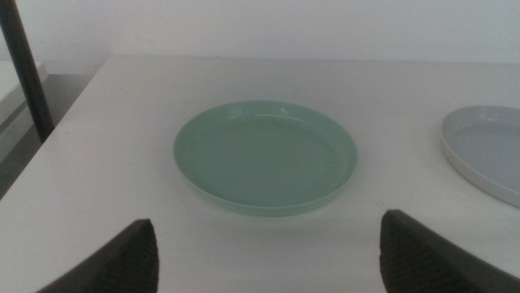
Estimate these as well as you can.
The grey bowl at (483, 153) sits 36.3 cm from the gripper's fingertips.
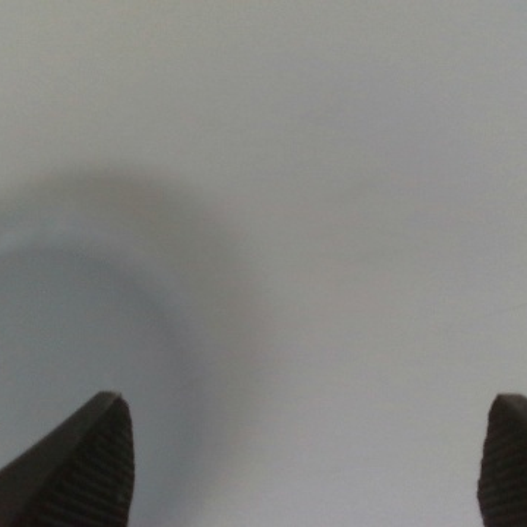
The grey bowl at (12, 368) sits 22.8 cm from the gripper's fingertips.
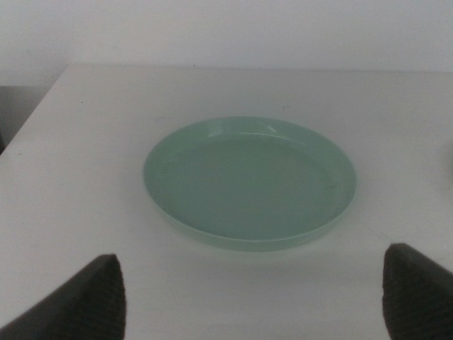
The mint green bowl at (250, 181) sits 26.2 cm from the gripper's fingertips.
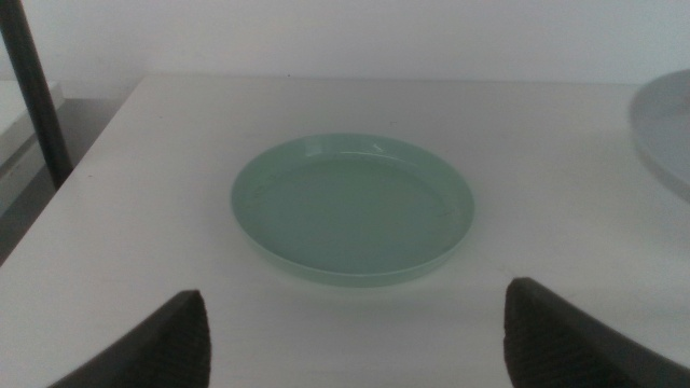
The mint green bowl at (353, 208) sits 26.1 cm from the gripper's fingertips.
